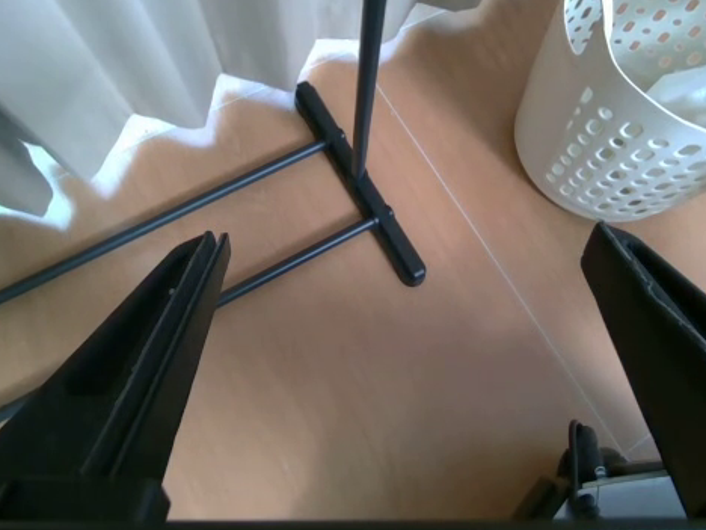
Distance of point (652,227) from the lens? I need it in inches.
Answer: ~33.4 in.
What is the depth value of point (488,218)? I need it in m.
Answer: ~0.842 m.
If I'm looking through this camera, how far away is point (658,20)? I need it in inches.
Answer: ~31.8 in.
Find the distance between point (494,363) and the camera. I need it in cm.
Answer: ~76.9 cm.
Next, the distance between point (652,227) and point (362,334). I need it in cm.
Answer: ~54.6 cm.
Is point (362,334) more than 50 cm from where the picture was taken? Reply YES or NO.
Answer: YES.
